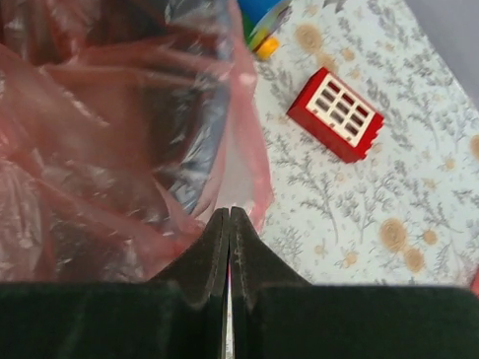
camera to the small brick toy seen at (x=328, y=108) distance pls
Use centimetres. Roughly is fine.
Roughly 43cm.
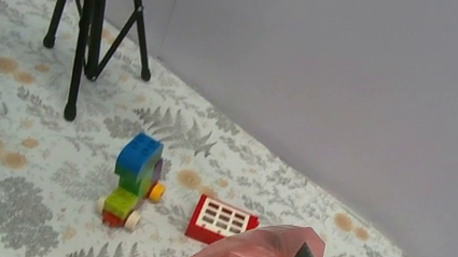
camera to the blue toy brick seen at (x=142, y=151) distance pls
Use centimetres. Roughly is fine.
Roughly 54cm.
